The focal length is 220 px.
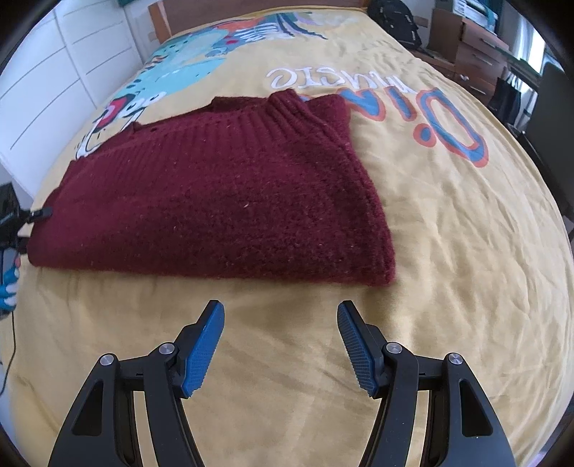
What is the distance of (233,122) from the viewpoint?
20.3cm

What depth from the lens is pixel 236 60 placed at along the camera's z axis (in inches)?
16.24

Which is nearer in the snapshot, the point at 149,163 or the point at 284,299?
the point at 284,299

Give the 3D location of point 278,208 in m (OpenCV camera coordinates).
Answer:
(-0.003, -0.023, 0.140)

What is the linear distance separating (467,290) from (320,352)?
0.123 metres

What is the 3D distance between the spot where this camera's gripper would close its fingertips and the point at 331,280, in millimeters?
33

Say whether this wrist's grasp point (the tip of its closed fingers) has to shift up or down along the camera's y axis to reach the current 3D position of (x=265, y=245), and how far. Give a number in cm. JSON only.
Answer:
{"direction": "up", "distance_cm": 3.6}

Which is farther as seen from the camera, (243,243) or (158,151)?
(158,151)

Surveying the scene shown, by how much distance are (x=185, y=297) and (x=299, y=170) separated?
12.2 centimetres

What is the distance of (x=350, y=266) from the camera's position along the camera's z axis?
12.8cm

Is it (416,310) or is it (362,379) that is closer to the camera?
(362,379)

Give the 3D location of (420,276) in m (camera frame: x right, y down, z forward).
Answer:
(0.096, 0.022, 0.133)

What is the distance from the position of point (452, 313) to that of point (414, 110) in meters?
0.273

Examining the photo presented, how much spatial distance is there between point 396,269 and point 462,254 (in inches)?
2.71

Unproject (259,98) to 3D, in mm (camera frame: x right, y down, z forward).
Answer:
(-30, -187, 239)

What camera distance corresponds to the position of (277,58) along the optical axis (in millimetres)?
385

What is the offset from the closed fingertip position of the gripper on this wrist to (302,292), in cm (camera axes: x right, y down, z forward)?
(1.1, -0.6, 0.9)

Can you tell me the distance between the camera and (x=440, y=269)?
0.133 meters

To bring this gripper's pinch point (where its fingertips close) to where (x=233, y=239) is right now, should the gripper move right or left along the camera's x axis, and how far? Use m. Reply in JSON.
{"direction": "left", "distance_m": 0.032}

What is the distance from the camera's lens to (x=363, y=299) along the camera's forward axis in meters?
0.131

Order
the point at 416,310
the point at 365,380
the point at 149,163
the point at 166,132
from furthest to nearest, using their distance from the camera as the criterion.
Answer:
the point at 166,132 → the point at 149,163 → the point at 416,310 → the point at 365,380

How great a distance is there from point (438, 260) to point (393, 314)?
0.189ft

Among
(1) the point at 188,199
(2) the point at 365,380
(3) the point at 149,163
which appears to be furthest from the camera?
(3) the point at 149,163

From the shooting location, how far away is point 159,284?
0.499ft

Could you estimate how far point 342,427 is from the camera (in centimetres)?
9.7

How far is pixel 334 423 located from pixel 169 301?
0.139 m

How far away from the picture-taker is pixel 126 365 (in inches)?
2.37
